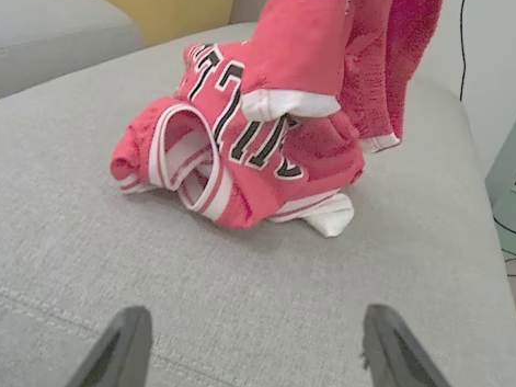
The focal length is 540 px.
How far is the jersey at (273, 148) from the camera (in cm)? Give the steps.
Physical span ≈ 15.3 cm
Edge pixels: (150, 104), (357, 178)
Span in the image = √((357 - 150)² + (178 - 104)²) = 220 px
Depth = focal length × physical span / span in the image = 540 × 15.3 / 220 = 37.6 cm
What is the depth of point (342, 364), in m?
0.326
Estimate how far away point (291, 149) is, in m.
0.368
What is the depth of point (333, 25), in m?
0.304
